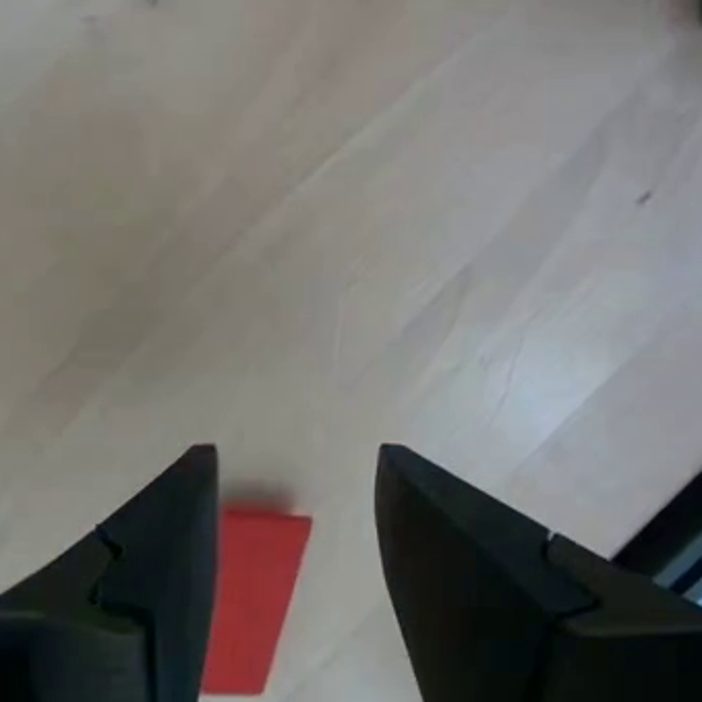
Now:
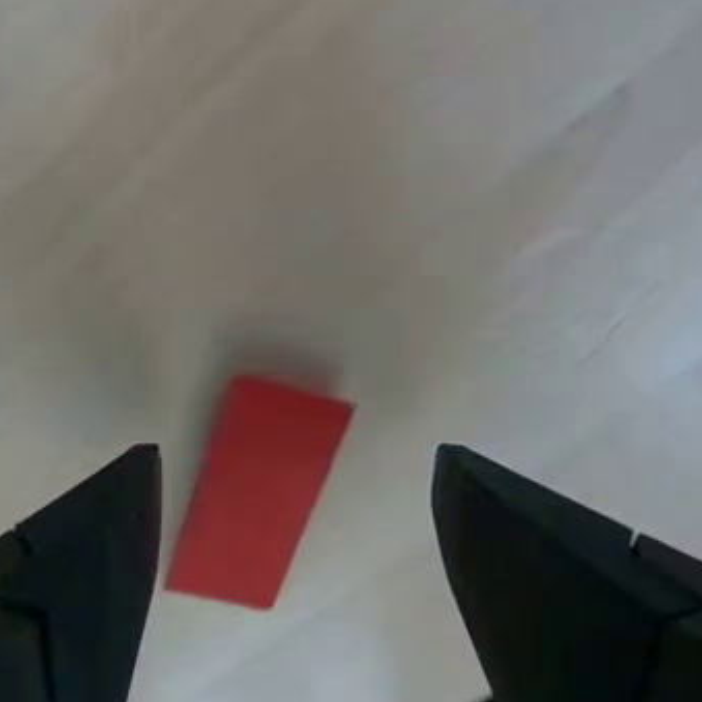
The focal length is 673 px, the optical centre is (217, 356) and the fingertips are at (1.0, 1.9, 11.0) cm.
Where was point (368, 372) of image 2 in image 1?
[315, 488]
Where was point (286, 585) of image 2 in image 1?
[272, 672]
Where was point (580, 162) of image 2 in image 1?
[446, 318]
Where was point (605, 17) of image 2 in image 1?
[451, 222]
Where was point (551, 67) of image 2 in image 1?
[420, 258]
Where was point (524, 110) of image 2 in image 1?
[405, 289]
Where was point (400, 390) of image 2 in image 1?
[341, 498]
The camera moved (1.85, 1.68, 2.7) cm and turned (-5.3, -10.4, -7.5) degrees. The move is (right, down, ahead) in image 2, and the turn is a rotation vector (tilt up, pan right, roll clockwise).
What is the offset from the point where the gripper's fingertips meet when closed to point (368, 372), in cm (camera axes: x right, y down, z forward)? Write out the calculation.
Same point in image 1: (315, 488)
Lens distortion: small
With the camera's turn undone = (315, 488) rotated by (5.3, 10.4, 7.5) degrees = (427, 449)
Disparity in y = 449 - 372 = 77 px
Pixels from centre = 449 - 356 = 93 px
Depth = (focal length × move down - pixels from centre × move ahead) / disparity = (673 × 1.68 - 93 × 2.7) / 77 = (1130.64 - 251.1) / 77 = 879.54 / 77 = 11.4 cm
Right of the camera = (x - centre x) × depth / focal length = (368 - 217) × 11.4 / 673 = 2.6 cm
Down from the camera = (y - centre y) × depth / focal length = (372 - 356) × 11.4 / 673 = 0.3 cm
From the fingertips = (right, down, depth) - fingertips = (2.6, 0.3, 11.4) - (1.0, 1.9, 11.0) = (1.6, -1.6, 0.4) cm
Between the fingers? maybe
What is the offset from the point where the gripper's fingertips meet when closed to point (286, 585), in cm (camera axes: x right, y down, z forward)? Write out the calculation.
Same point in image 1: (272, 672)
Lens distortion: small
With the camera's turn undone = (272, 672) rotated by (5.3, 10.4, 7.5) degrees = (355, 618)
Disparity in x = 355 - 286 = 69 px
Pixels from centre = 355 - 217 = 138 px
Depth = (focal length × move right - pixels from centre × move ahead) / disparity = (673 × 1.85 - 138 × 2.7) / 69 = (1245.05 - 372.6) / 69 = 872.45 / 69 = 12.6 cm
Right of the camera = (x - centre x) × depth / focal length = (286 - 217) × 12.6 / 673 = 1.3 cm
Down from the camera = (y - centre y) × depth / focal length = (585 - 356) × 12.6 / 673 = 4.3 cm
From the fingertips = (right, down, depth) - fingertips = (1.3, 4.3, 12.6) - (1.0, 1.9, 11.0) = (0.3, 2.4, 1.6) cm
Between the fingers? no
